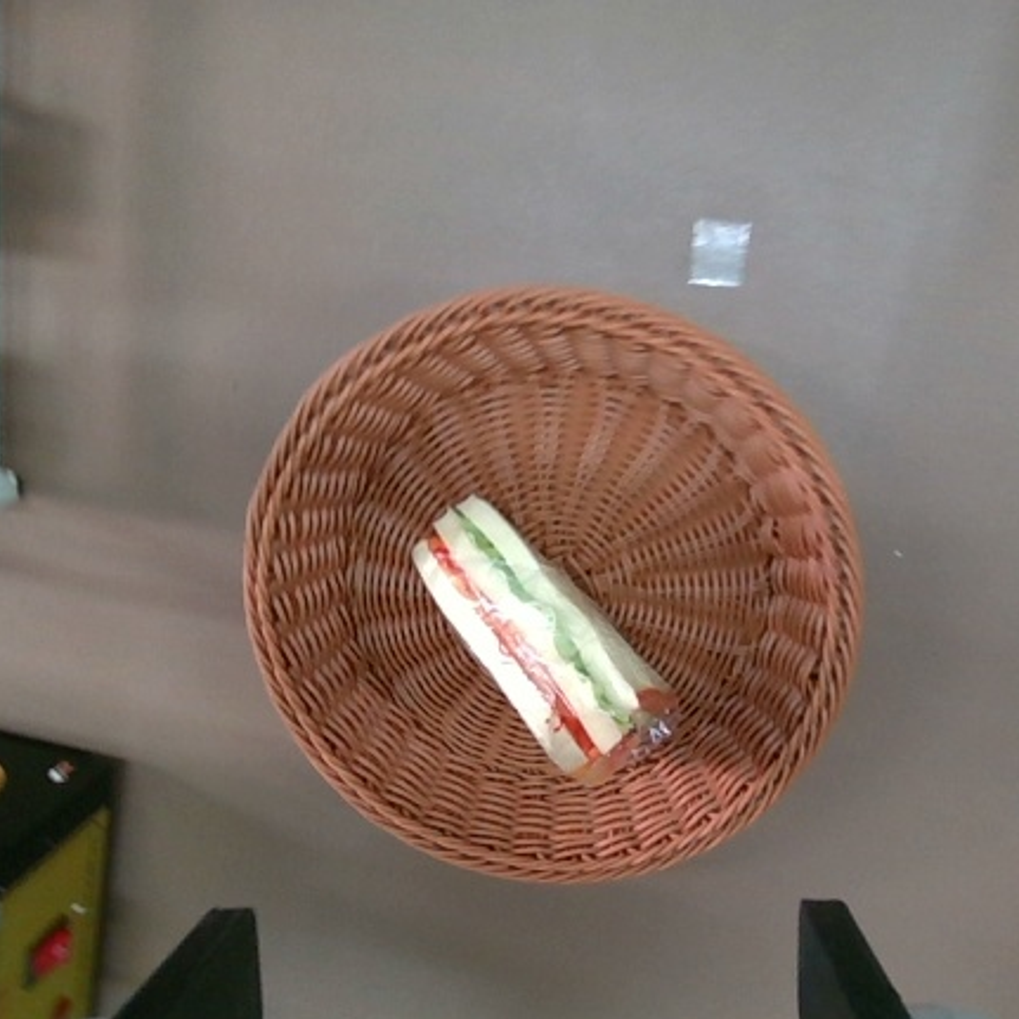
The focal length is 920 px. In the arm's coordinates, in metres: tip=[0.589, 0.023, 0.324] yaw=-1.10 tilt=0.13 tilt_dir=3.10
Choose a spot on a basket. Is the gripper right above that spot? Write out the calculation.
Basket: pixel (774, 509)
Spot straight below the gripper: (601, 515)
Offset right in the image ≈ 0.085 m
Offset up in the image ≈ 0.005 m
Image right, in the arm's axes = (cos(yaw), sin(yaw)) = (cos(-1.10), sin(-1.10)) = (0.454, -0.891)
Image up, in the arm's axes = (-sin(yaw), cos(yaw)) = (0.891, 0.454)
Move = offset right × image right + offset up × image up = 0.085 × (0.454, -0.891) + 0.005 × (0.891, 0.454) = (0.043, -0.073) m
Goal = tip + move = (0.589, 0.023) + (0.043, -0.073) = (0.632, -0.050) m
Distance to move = √(0.043² + (-0.073)²) = 0.085 m
Lined up (within 0.02 m)? 0.085 ≥ 0.02, so no
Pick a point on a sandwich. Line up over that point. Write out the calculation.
Sandwich: pixel (542, 637)
Spot straight below the gripper: (601, 515)
Offset right in the image ≈ -0.023 m
Offset up in the image ≈ -0.039 m
Image right, in the arm's axes = (cos(yaw), sin(yaw)) = (cos(-1.10), sin(-1.10)) = (0.454, -0.891)
Image up, in the arm's axes = (-sin(yaw), cos(yaw)) = (0.891, 0.454)
Move = offset right × image right + offset up × image up = -0.023 × (0.454, -0.891) + (-0.039) × (0.891, 0.454) = (-0.045, 0.003) m
Goal = tip + move = (0.589, 0.023) + (-0.045, 0.003) = (0.544, 0.026) m
Distance to move = √((-0.045)² + 0.003²) = 0.045 m
Lined up to begin with (within 0.02 m)? 0.045 ≥ 0.02, so no
